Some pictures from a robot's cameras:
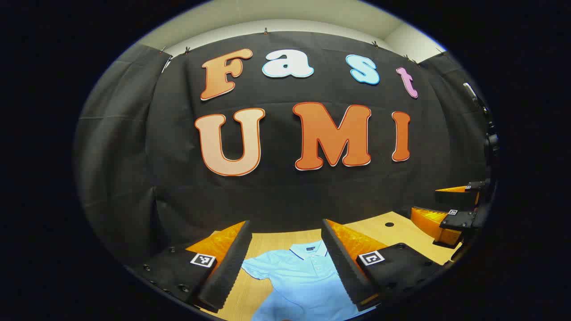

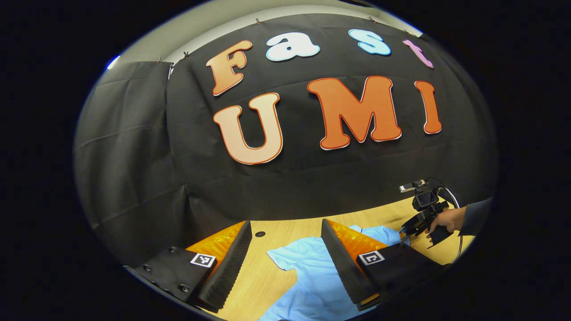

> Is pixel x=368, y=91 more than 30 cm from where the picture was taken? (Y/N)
Y
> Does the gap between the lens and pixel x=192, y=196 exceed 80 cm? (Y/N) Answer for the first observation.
N
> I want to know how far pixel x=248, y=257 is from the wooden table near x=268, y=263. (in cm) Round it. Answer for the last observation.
roughly 11 cm
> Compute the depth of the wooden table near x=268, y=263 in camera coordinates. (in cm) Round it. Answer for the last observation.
roughly 42 cm
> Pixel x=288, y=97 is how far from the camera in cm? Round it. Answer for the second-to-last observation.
roughly 56 cm
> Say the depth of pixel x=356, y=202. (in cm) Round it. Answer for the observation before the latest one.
roughly 65 cm
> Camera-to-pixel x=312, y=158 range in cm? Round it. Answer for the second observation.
roughly 58 cm
